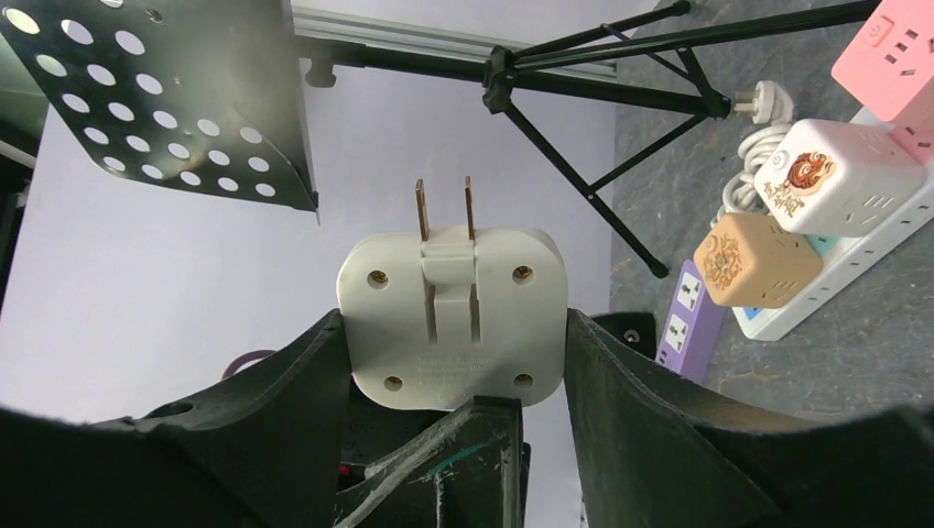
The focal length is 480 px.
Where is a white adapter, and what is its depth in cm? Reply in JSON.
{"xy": [452, 292], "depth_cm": 13.2}
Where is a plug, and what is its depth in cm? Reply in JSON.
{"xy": [767, 103], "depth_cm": 38.9}
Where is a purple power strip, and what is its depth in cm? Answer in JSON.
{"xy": [695, 316], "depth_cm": 48.5}
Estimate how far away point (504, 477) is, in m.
0.139
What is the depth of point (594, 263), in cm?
84.5
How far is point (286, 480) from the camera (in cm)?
8.5
